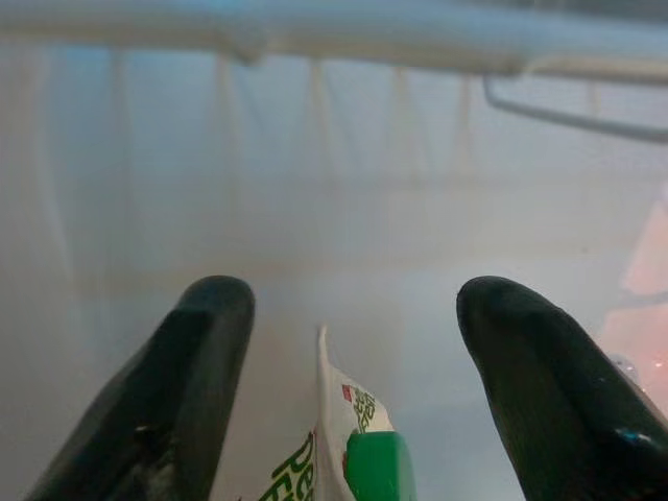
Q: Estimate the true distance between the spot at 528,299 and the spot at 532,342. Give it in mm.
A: 14 millimeters
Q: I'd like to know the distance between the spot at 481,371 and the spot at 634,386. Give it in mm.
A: 34 millimeters
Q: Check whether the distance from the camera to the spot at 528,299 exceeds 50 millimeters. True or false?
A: true
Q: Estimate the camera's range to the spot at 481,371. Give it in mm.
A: 94 millimeters
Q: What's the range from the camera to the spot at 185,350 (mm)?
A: 68 millimeters
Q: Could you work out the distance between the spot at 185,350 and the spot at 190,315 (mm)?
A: 8 millimeters
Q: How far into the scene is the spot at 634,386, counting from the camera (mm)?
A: 63 millimeters
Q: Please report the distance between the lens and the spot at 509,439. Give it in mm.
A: 78 millimeters
